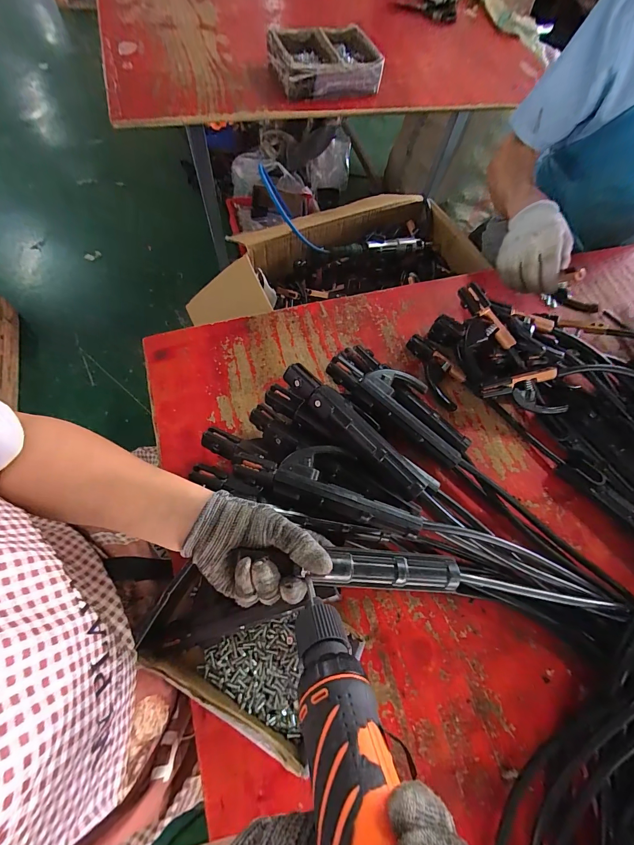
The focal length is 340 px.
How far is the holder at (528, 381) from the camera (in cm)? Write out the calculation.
Edge pixels: (480, 394), (557, 376)
True size ≈ 10.8 cm
Size in pixels = √((557 − 480)² + (394 − 376)²) = 79 px
Depth = focal length × true size / size in pixels = 340 × 10.8 / 79 = 46.5 cm
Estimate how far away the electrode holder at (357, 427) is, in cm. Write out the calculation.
Edge pixels: (286, 370), (420, 493)
True size ≈ 20.2 cm
Size in pixels = √((420 − 286)² + (493 − 370)²) = 182 px
Depth = focal length × true size / size in pixels = 340 × 20.2 / 182 = 37.7 cm
